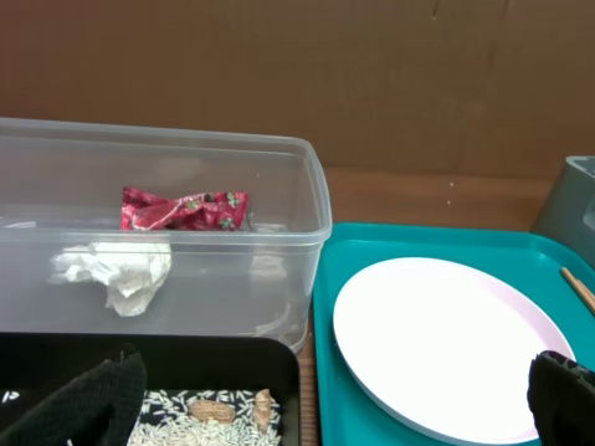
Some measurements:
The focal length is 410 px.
How far in front of the tool tip does the round plate at <444, 334> sit along the tool axis, ignoring sideways offset? Answer in metres. Digits only.
0.188
Would lining up on the tissue at <127, 266> mean heading right?
No
sideways move needed to align with the round plate at <444, 334>? Answer in metres. Digits only. Count left as positive.
-0.087
